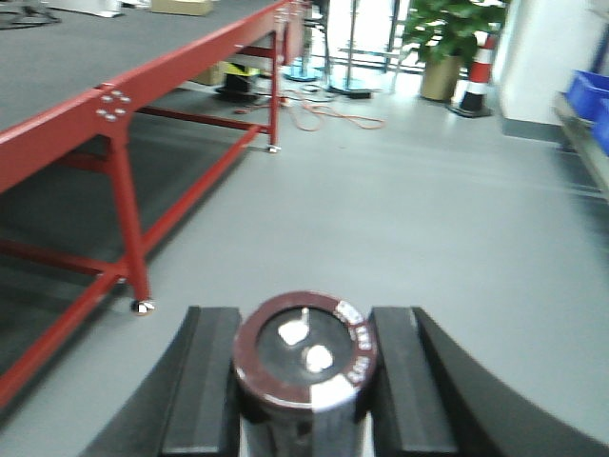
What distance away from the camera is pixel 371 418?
11.0 centimetres

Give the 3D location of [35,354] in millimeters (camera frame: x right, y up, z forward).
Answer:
(-738, -389, 1314)

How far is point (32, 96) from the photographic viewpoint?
3.825 ft

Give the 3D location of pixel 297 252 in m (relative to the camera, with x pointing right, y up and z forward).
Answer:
(-0.025, -0.158, 1.888)

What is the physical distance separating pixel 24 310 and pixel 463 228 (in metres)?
1.71

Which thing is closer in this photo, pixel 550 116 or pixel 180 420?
pixel 180 420

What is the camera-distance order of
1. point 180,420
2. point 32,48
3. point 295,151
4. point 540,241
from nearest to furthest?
point 180,420, point 32,48, point 540,241, point 295,151

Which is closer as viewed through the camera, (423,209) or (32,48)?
(32,48)

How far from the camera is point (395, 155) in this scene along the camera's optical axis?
103.33 inches

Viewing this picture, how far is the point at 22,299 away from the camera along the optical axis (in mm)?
1633

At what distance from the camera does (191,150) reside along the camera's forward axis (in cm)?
260.7

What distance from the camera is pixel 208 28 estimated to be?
1.86m

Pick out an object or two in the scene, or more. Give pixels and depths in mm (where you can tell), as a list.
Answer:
- shelf [582, 147]
- cylindrical capacitor [304, 358]: 99 mm

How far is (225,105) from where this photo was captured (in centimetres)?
315.3

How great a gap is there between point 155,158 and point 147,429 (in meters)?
2.59

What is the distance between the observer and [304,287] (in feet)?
5.58

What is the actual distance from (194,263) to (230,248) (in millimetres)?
159

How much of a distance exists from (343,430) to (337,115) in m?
3.07
